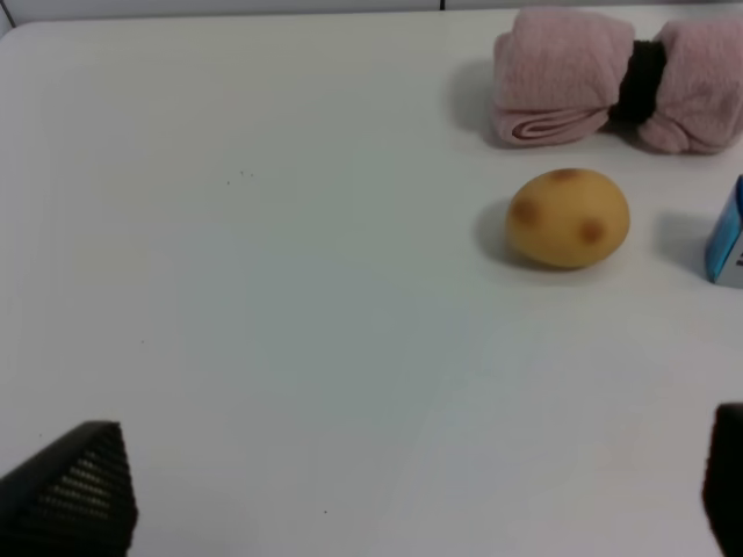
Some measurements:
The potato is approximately 2.9 in in width.
